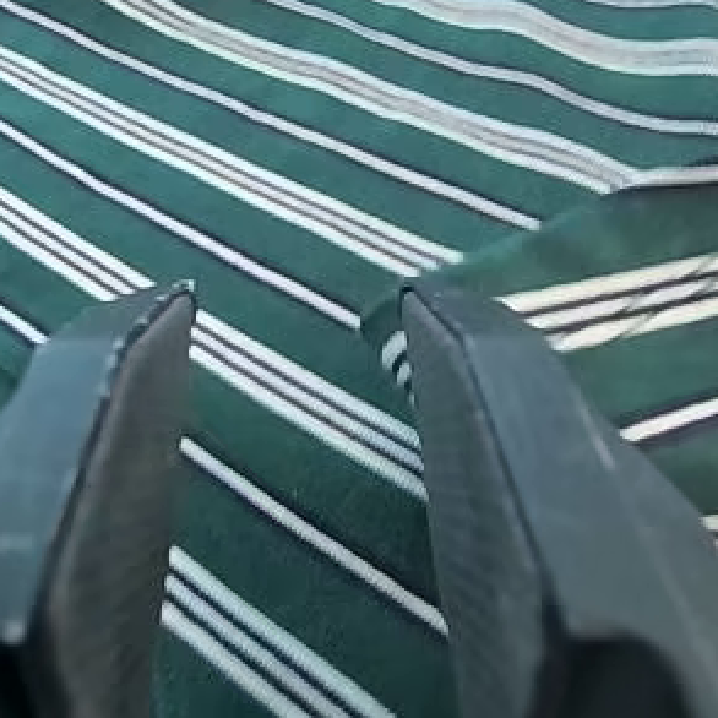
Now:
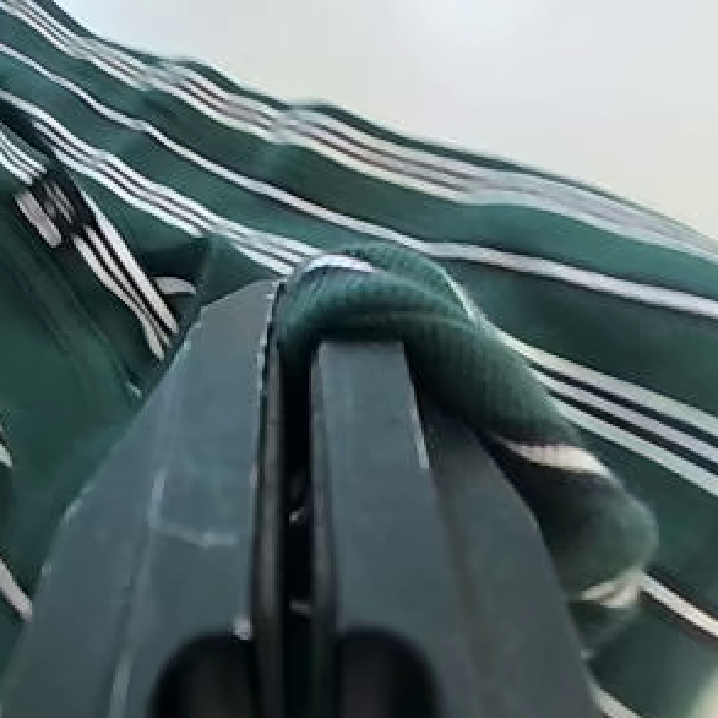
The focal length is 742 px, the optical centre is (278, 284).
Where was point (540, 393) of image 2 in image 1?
moved
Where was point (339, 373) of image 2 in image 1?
on the gripper
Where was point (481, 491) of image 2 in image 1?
on the gripper
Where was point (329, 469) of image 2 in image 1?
on the gripper
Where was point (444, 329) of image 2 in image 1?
on the gripper
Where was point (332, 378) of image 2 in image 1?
on the gripper
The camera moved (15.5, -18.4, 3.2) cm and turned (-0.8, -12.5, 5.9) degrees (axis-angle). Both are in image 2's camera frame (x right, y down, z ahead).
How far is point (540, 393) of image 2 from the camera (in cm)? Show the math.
In image 1: it moved, so can't triangulate
Depth ≈ 7.2 cm
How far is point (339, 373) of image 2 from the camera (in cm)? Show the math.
In image 1: it moves with the camera, so can't triangulate
Depth ≈ 6.9 cm
